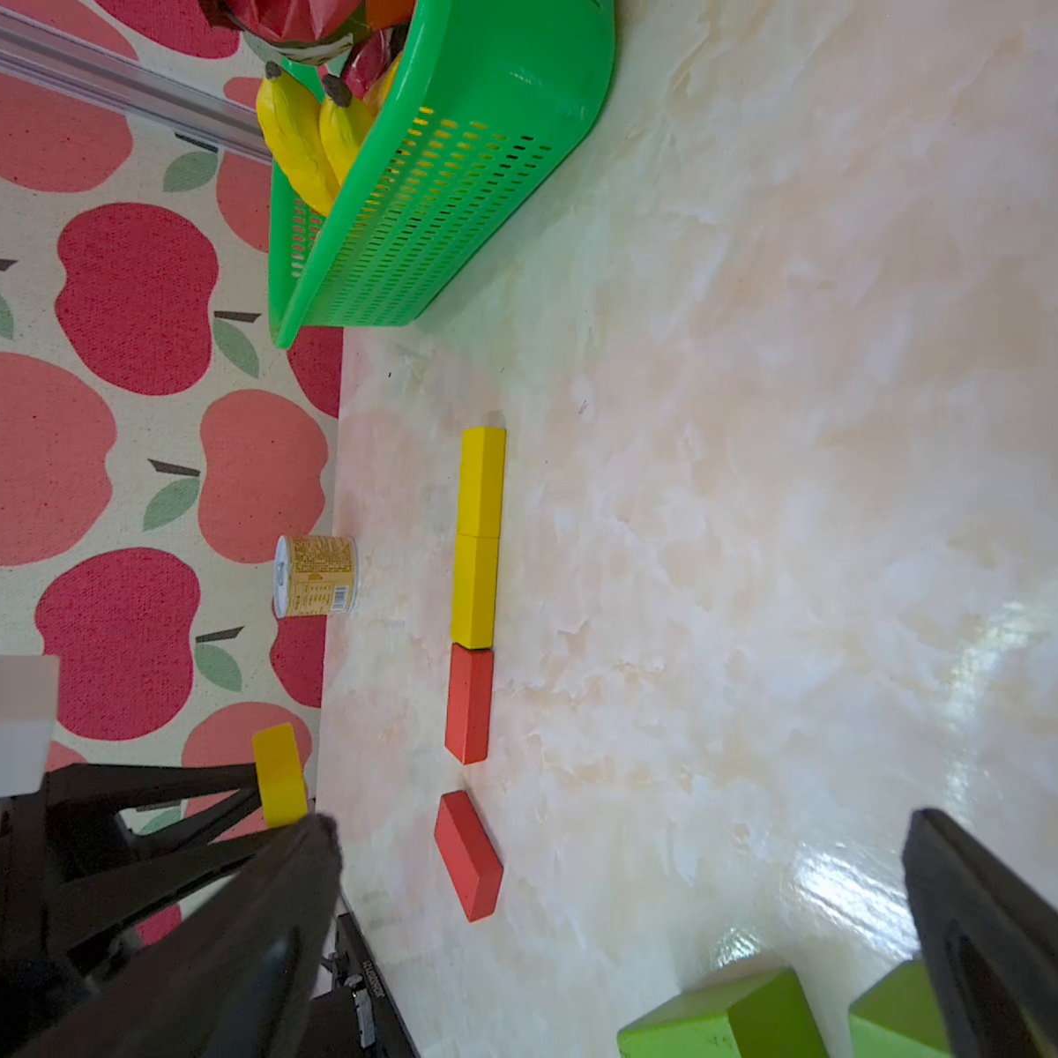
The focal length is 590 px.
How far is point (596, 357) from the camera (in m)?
0.278
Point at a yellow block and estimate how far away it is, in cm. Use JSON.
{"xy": [478, 548], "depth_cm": 34.4}
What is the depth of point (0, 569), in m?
0.577
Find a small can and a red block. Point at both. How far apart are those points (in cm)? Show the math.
Small can: pixel (313, 560), depth ≈ 57.4 cm
Red block: pixel (460, 835), depth ≈ 34.0 cm
Offset across the image ≈ 24.0 cm
Depth offset = 57.4 − 34.0 = 23.4 cm
Distance = √(offset across the image² + depth offset²) = √(24.0² + 23.4²) = 33.5 cm
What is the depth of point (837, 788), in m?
0.171
